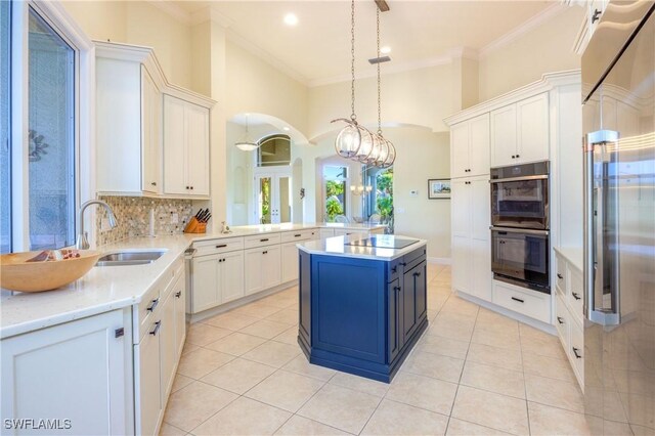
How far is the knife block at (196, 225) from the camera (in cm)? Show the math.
Opposite edges: (184, 228), (206, 227)
True size ≈ 27.7 cm
Size in the image = √((206 − 184)² + (228 − 227)²) = 22 px
Focal length ≈ 320 px
Distance from the camera = focal length × true size ÷ size in the image = 320 × 27.7 ÷ 22 = 402.9 cm
